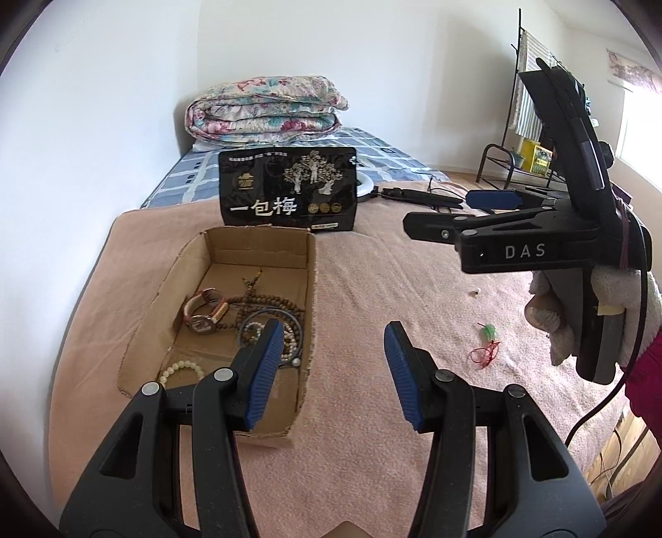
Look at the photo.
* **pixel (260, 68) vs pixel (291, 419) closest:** pixel (291, 419)
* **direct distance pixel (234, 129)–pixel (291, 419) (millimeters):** 1101
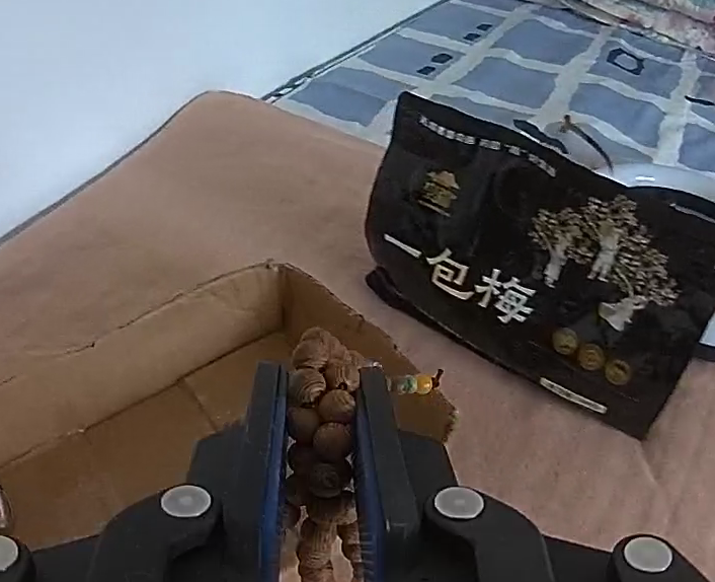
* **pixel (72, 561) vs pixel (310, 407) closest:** pixel (72, 561)
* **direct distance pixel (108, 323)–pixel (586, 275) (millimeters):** 326
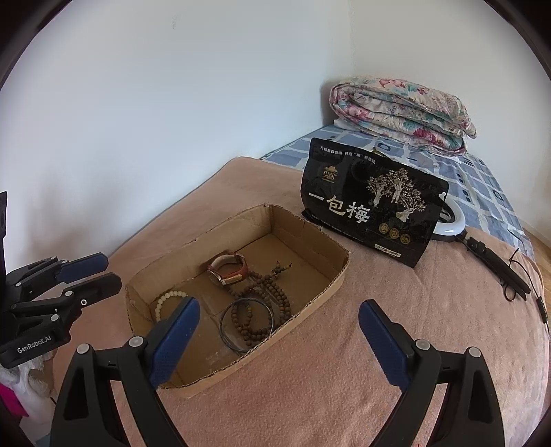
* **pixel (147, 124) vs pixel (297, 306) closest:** pixel (297, 306)
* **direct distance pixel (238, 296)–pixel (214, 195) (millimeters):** 293
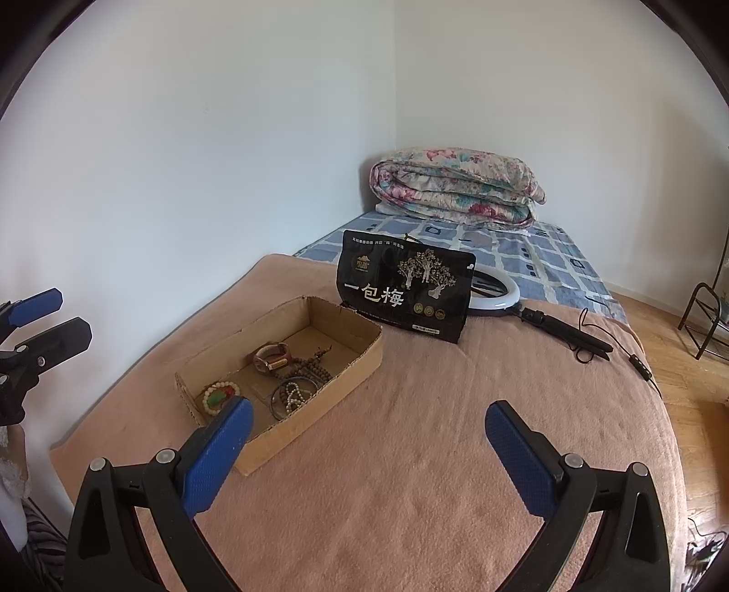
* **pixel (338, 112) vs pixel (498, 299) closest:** pixel (498, 299)
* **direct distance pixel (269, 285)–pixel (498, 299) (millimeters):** 496
